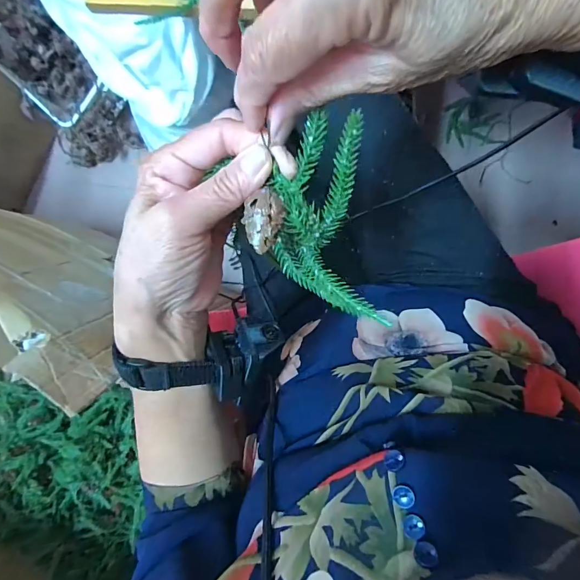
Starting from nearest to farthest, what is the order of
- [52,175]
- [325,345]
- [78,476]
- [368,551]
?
[368,551] < [325,345] < [78,476] < [52,175]

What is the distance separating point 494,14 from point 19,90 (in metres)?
1.090

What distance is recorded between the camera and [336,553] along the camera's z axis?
0.600ft

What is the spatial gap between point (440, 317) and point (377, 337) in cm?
5.9

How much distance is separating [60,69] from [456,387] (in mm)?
1135

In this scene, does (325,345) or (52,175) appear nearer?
(325,345)

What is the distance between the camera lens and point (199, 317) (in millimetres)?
232

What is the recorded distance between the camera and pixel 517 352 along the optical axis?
29.1 cm

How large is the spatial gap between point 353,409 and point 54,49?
3.643 feet

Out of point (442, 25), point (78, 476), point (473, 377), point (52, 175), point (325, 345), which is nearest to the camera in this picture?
point (442, 25)

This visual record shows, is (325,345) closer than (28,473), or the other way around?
(325,345)

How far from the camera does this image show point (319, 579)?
17.7 cm

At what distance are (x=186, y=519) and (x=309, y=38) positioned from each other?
1.014ft

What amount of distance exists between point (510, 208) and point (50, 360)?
3.054 ft

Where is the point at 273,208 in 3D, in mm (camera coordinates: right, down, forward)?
(-8, -39, 183)

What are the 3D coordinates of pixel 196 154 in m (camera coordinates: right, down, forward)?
(-0.046, -0.067, 0.190)

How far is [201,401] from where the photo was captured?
256 millimetres

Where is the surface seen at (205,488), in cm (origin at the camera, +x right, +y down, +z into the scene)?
(-6.6, 15.6, 28.2)

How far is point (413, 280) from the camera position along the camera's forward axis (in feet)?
1.308

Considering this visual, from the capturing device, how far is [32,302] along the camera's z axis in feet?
1.582

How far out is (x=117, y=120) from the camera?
936 mm

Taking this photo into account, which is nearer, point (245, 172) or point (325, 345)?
point (245, 172)

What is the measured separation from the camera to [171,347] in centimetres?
22.3
